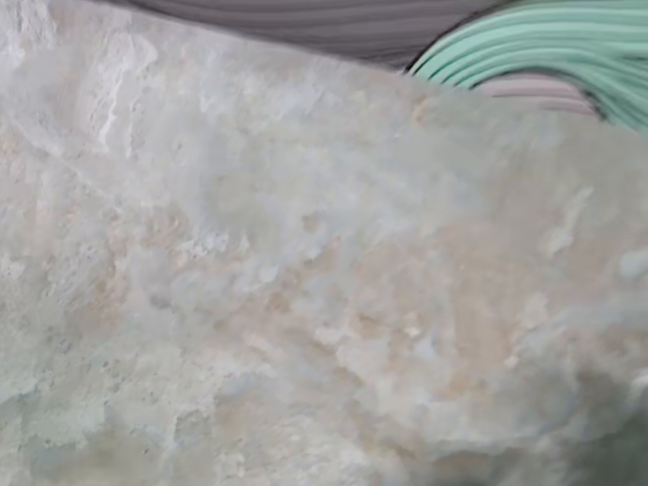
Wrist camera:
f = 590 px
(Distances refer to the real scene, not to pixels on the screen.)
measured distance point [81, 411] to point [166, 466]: 5 centimetres.
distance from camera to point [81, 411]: 26 centimetres.
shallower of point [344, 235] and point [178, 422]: Point [178, 422].
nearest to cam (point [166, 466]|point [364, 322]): Point [166, 466].
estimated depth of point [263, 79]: 44 centimetres.
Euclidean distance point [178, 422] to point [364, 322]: 12 centimetres.
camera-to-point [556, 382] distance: 38 centimetres.
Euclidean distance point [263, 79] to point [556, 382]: 25 centimetres.
